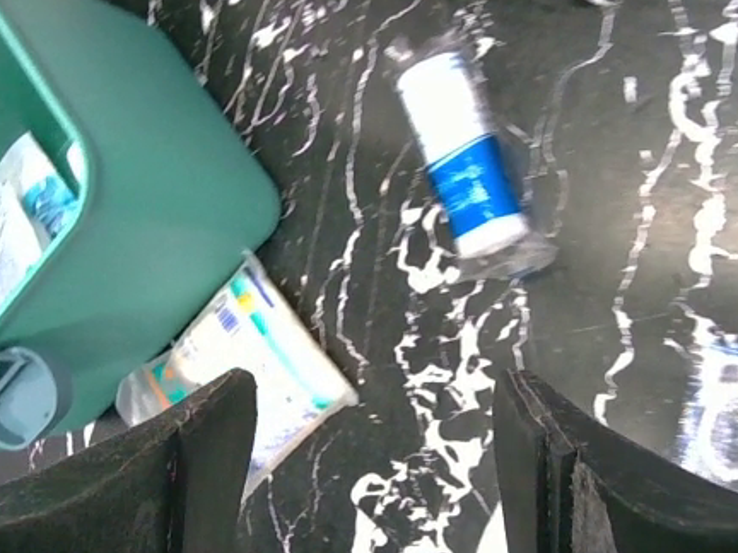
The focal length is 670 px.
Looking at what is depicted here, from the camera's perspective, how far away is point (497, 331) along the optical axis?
0.963ft

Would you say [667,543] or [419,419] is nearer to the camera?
[667,543]

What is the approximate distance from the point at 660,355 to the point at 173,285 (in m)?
0.212

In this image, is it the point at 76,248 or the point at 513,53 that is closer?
the point at 76,248

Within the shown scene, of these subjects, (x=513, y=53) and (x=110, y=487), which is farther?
(x=513, y=53)

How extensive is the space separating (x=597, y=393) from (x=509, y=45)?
0.154 metres

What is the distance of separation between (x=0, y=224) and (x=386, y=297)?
0.752ft

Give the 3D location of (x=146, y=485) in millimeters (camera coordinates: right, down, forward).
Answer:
(-28, 26, 84)

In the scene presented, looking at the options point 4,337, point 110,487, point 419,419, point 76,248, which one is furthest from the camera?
point 419,419

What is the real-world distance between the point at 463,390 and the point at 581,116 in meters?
0.128

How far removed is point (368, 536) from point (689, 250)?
199 mm

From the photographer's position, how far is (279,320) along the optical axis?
1.064 ft

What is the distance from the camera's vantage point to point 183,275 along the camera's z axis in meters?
0.308

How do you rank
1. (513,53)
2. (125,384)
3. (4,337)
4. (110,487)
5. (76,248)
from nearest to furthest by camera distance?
(110,487) → (76,248) → (4,337) → (513,53) → (125,384)

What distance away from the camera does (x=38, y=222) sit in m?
0.376

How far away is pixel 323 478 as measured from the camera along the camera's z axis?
33.7cm

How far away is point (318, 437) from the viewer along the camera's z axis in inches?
13.29

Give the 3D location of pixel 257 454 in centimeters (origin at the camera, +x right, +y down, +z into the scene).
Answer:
(-5.5, 8.9, 33.3)

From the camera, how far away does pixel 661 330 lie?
0.261 metres

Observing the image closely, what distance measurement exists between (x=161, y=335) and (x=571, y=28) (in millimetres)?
241

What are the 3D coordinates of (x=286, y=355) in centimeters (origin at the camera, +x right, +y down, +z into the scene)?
(-3.9, 3.8, 32.0)

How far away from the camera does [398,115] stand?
0.316 meters

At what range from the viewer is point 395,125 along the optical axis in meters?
0.317
